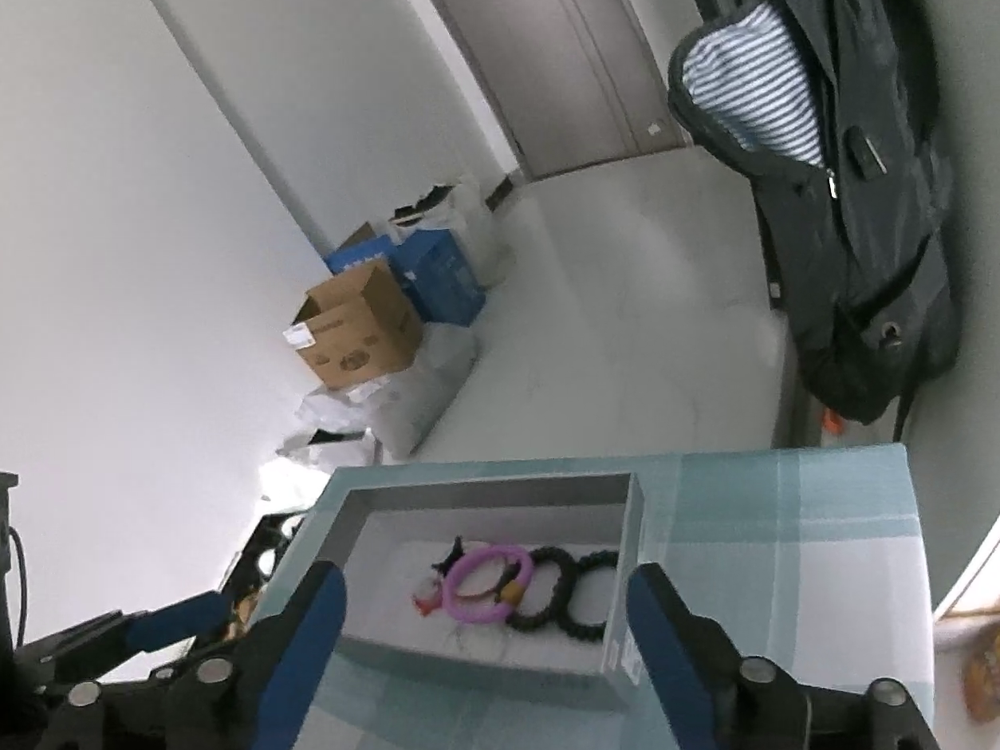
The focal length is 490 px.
The cardboard box at (357, 326) is approximately 0.298 m in width.
In this photo, of the cardboard box at (357, 326) and the grey box at (384, 539), the one closer to the camera is the grey box.
The real-world distance between the grey box at (384, 539) and the cardboard box at (357, 326) is approximately 0.848 m.
